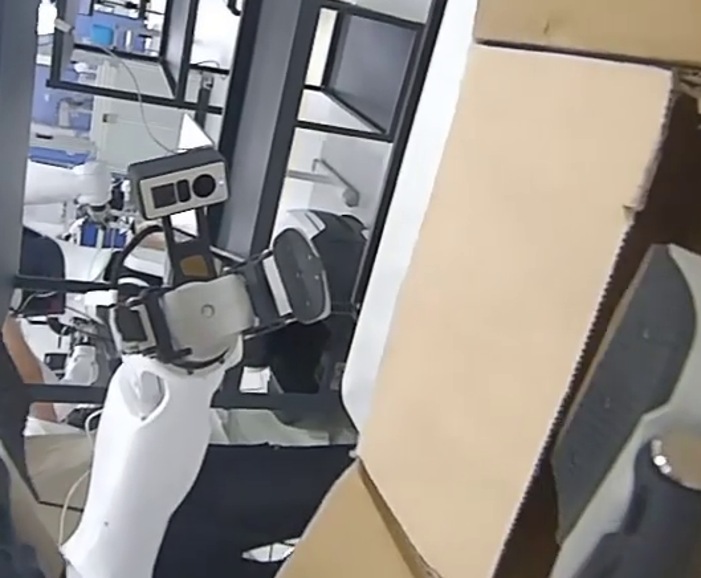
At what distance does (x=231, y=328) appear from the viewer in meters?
0.41

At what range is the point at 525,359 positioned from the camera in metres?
0.25

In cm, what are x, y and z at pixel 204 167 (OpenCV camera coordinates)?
(-10.4, -7.6, 43.2)

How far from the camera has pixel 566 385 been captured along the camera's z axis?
0.751 ft

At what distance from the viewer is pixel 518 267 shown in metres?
0.25

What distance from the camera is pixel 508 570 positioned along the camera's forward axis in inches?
10.40

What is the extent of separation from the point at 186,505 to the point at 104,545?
403 millimetres

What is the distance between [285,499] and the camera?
3.378 ft

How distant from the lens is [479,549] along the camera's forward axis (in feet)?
0.89

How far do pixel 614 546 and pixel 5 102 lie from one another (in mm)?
797

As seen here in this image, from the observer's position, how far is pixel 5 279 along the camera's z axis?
873 millimetres

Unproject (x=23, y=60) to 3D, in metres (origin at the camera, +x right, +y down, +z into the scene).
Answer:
(-0.418, -0.276, 0.767)

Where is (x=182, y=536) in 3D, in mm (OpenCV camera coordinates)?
(-248, 364, 944)

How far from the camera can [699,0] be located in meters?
0.17
